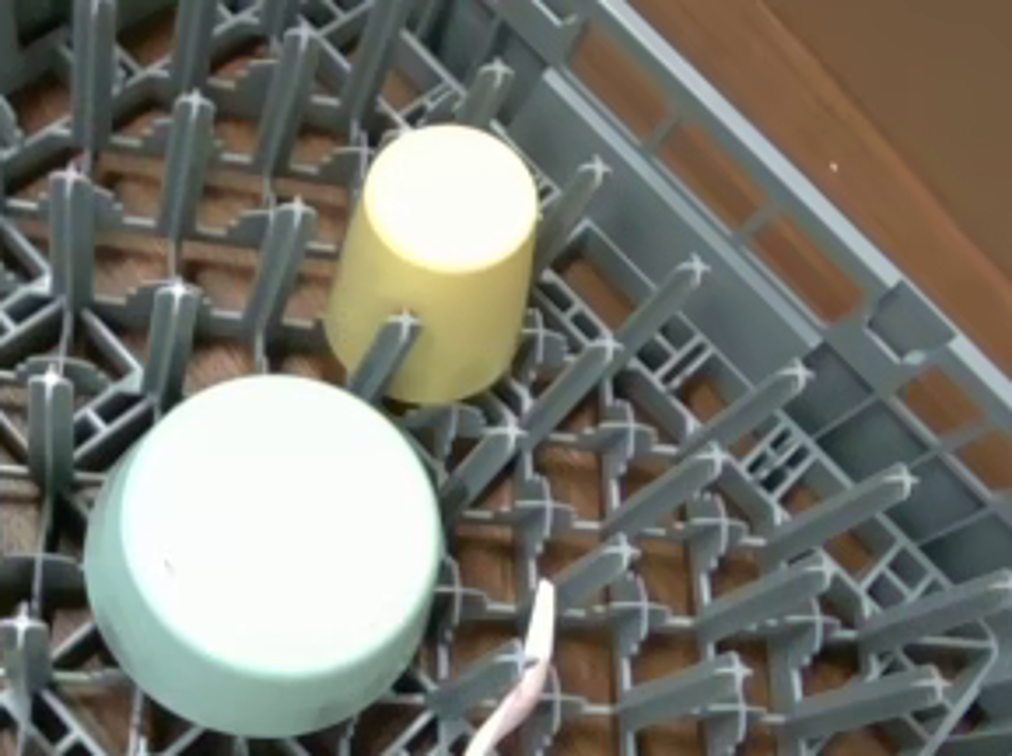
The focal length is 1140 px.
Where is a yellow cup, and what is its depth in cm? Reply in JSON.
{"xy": [435, 257], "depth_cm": 36.8}
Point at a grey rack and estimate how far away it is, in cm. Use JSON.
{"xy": [887, 607], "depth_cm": 48.2}
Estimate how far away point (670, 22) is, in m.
0.581
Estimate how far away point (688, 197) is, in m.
0.461
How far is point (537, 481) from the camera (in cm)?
45.5
